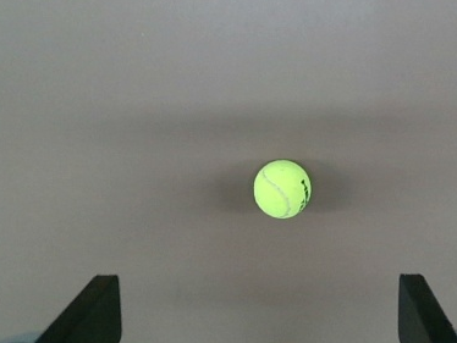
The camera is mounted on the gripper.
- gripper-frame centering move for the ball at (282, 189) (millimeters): right by 1, down by 59
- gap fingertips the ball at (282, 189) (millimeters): 347
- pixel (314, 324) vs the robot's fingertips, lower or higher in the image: lower
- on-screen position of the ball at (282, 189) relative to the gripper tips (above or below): above
